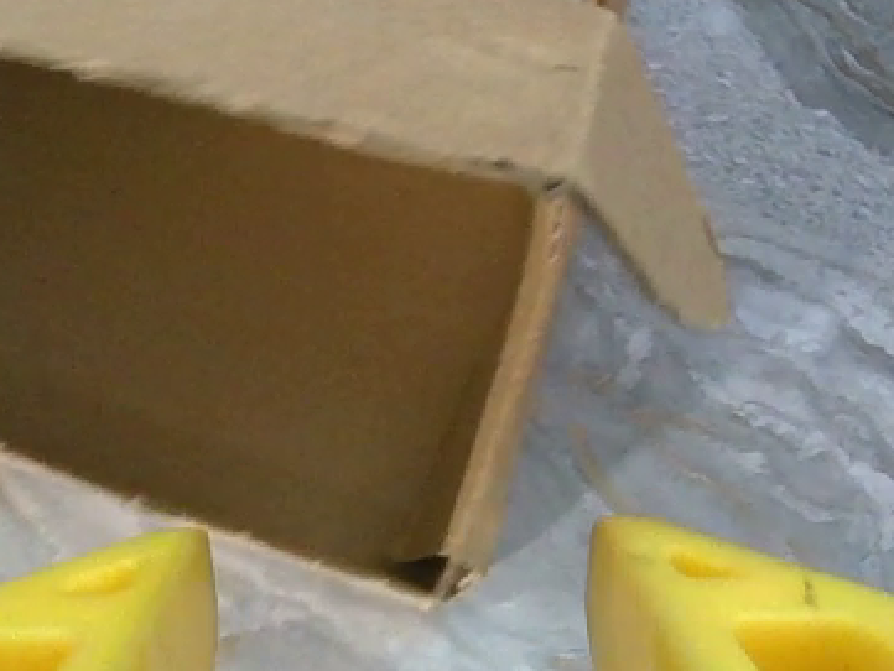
Please estimate the fingertips' distance from the paper box seen at [92, 266]. Report lengths in meters. Answer in JSON.
=> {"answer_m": 0.164}
